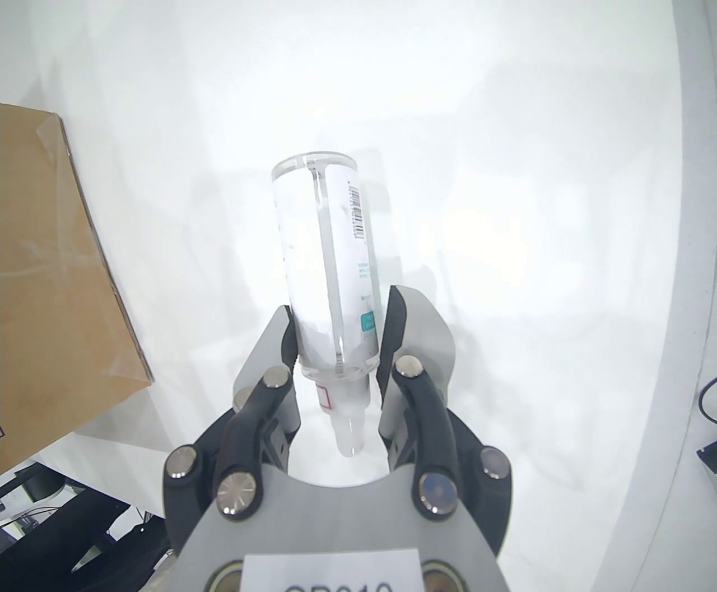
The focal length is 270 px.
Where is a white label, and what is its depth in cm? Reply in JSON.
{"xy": [377, 570], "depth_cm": 4.6}
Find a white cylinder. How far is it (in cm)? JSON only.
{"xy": [317, 198], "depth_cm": 9.5}
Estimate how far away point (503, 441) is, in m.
0.15
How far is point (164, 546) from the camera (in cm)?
70.8
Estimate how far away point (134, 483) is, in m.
0.32
